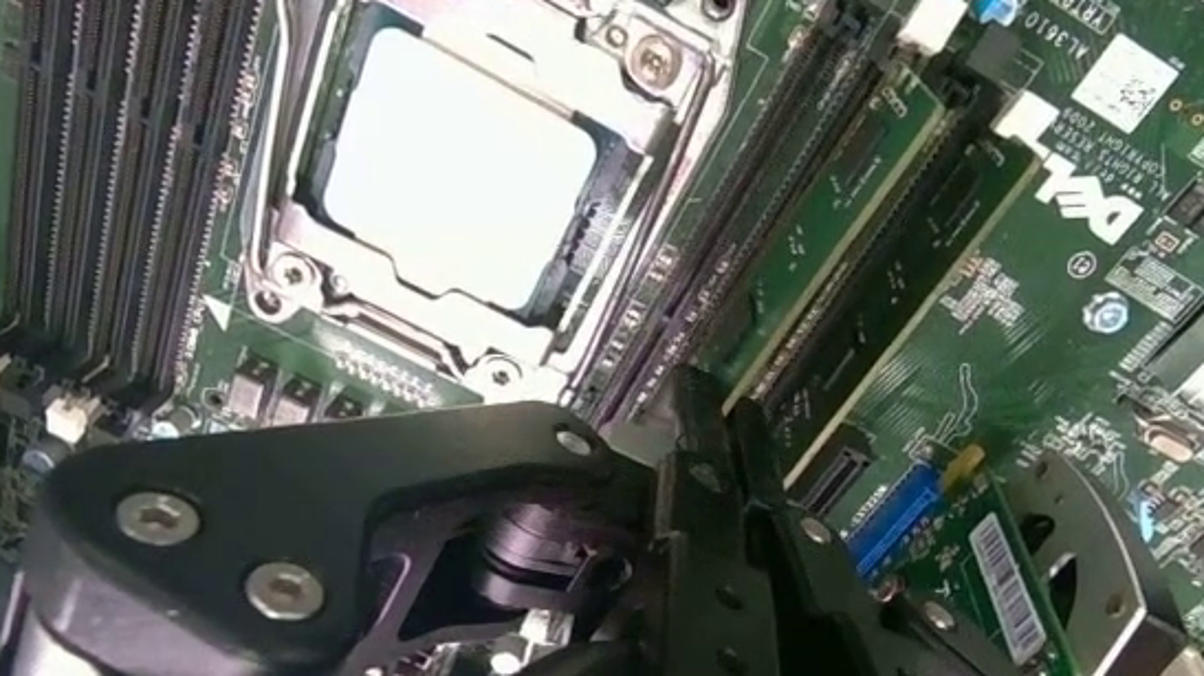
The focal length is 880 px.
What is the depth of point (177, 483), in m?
0.08
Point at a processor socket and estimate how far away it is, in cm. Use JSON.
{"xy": [505, 122], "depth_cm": 15.3}
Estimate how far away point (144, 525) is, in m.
0.07
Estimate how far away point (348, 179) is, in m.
0.16
